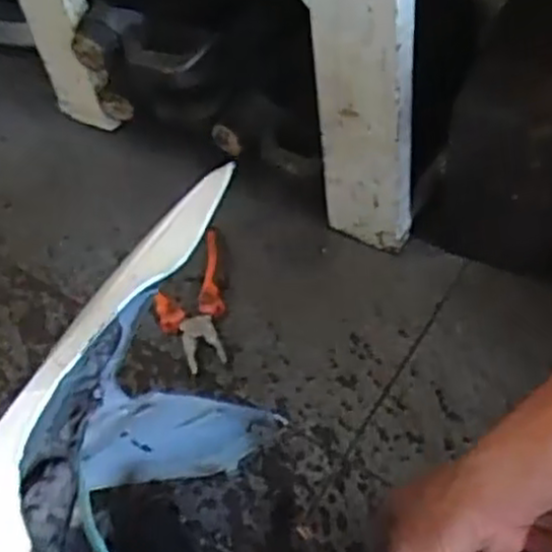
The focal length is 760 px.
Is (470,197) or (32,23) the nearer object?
(470,197)

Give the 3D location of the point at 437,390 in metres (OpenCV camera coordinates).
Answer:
(0.144, 0.100, 0.679)

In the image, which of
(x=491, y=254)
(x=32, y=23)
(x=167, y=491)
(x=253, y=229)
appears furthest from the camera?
(x=32, y=23)

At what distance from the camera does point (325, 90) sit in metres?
0.659

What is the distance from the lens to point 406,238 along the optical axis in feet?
2.535

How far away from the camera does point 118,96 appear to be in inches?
34.13

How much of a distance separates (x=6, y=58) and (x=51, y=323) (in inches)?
17.78

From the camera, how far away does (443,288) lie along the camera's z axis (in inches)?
29.38

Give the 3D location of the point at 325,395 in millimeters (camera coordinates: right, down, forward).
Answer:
(45, 105, 691)

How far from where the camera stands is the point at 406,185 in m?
0.699

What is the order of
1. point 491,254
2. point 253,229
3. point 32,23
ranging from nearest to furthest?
point 491,254 → point 253,229 → point 32,23

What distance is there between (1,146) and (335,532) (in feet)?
2.019

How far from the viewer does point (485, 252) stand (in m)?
0.718

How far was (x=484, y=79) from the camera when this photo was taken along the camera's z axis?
2.049 ft

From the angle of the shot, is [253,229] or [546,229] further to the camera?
[253,229]

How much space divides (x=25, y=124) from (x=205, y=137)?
0.246 meters

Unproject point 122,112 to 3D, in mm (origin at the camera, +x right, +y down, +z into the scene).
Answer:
(-182, -194, 884)

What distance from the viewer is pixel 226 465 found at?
65.3 centimetres

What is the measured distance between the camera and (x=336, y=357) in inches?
28.16

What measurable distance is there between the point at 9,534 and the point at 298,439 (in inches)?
16.48

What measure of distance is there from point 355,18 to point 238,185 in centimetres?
27.0

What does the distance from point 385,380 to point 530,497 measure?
22.9 centimetres

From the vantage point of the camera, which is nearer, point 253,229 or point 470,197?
point 470,197
